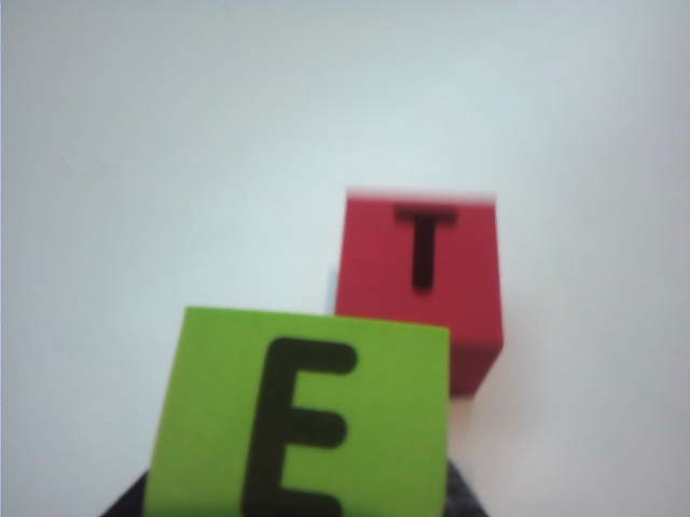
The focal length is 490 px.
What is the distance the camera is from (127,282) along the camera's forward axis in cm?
21.5

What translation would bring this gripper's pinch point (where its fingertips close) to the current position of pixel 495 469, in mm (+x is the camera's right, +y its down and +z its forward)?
(59, 36, 78)

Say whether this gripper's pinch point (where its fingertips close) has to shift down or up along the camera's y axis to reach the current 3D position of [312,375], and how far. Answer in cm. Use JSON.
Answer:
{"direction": "up", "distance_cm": 1.7}

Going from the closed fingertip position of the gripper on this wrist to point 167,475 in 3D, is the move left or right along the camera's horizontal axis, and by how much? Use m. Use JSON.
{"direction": "left", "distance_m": 0.021}

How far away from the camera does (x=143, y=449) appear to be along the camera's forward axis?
0.592 ft

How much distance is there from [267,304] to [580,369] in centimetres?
12.7

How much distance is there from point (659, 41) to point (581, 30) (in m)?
0.044

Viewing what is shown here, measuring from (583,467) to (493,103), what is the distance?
0.590ft

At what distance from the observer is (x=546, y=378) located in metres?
0.188

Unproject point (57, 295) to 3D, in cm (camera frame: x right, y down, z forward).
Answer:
(-12.8, 1.6, 21.3)

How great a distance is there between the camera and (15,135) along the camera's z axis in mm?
262

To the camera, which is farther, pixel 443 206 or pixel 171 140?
pixel 171 140

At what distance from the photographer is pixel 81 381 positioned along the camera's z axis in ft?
0.637

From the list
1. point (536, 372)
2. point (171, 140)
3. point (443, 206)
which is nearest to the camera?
point (443, 206)

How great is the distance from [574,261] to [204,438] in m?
0.179

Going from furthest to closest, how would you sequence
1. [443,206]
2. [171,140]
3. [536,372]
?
[171,140] > [536,372] > [443,206]

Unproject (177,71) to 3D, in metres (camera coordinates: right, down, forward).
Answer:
(-0.101, -0.108, 0.282)

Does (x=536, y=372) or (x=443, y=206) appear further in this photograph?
(x=536, y=372)

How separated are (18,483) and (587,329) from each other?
8.75 inches

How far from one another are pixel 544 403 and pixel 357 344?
123 millimetres

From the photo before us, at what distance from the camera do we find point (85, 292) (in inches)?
8.41

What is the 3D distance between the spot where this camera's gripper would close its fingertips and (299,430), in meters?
0.013

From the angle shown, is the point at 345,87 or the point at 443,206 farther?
the point at 345,87

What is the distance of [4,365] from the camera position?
198 millimetres

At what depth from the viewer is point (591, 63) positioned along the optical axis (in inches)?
10.81

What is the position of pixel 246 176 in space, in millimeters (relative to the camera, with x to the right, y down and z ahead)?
(-53, -42, 243)

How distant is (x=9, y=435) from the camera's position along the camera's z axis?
7.26 inches
